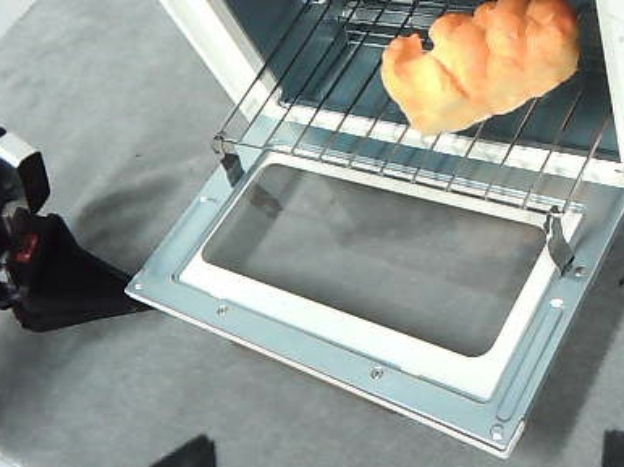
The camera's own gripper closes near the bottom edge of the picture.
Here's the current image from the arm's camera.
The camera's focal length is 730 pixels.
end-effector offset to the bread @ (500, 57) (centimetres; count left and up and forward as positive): [-4.8, 4.4, 28.9]
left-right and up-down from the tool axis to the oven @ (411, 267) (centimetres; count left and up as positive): [-0.2, -9.1]
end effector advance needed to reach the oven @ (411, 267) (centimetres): 34.2
